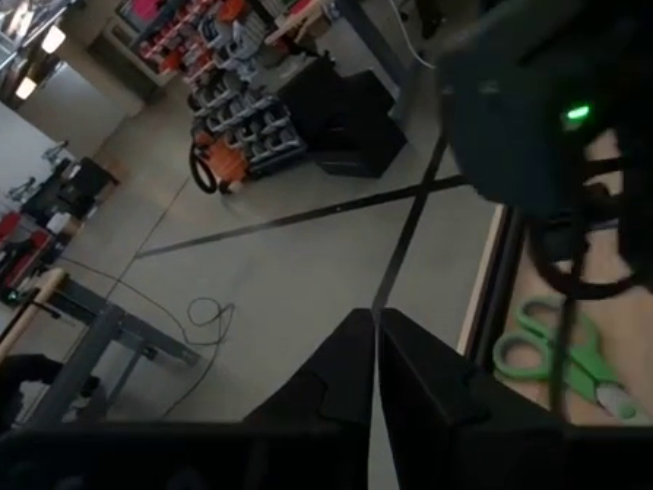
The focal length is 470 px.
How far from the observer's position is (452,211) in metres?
1.898

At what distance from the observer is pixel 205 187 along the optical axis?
4029mm

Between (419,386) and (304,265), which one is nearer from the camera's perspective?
(419,386)

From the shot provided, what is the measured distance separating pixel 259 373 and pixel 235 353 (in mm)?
287

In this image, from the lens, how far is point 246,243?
3.090m

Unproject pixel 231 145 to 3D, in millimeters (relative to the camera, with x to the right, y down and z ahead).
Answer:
(-686, -721, 3465)

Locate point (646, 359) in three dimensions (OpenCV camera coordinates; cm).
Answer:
(21.7, 7.7, 31.1)

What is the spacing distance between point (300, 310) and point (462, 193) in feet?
2.941

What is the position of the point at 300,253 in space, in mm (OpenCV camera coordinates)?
(-137, 47, 2530)

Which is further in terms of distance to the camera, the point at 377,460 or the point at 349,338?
the point at 377,460

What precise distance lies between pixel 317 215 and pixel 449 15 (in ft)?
5.039

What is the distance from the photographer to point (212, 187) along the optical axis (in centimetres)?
401.6

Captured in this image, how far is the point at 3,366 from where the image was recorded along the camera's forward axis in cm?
205.9

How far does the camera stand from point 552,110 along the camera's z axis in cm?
16.1

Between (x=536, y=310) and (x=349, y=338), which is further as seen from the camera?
(x=536, y=310)

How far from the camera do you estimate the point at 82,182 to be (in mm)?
4874

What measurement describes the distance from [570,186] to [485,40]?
64 millimetres

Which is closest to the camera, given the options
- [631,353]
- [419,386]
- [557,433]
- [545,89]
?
[557,433]

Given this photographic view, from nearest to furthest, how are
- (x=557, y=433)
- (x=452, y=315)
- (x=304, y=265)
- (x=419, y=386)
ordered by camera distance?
(x=557, y=433), (x=419, y=386), (x=452, y=315), (x=304, y=265)

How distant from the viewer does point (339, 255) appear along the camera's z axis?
89.04 inches

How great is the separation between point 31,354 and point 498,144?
241.7 centimetres

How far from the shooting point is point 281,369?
6.674 ft

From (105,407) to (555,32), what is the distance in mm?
2860
